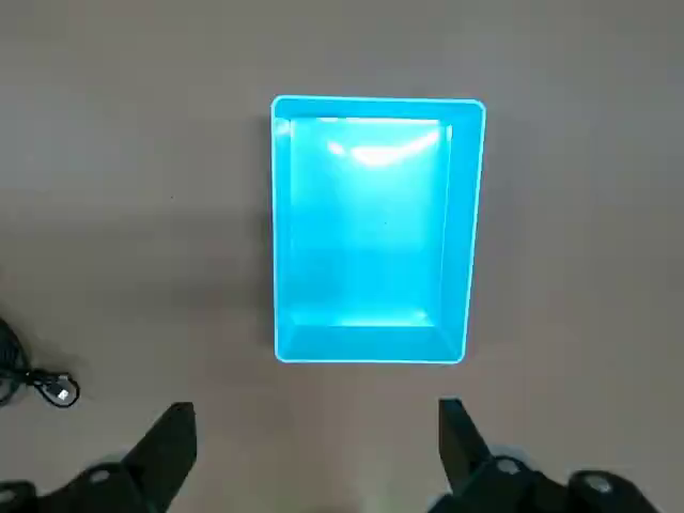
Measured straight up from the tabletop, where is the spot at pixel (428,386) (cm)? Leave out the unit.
0.0

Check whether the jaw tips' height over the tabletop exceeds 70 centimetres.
no

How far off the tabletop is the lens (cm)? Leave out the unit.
58.4

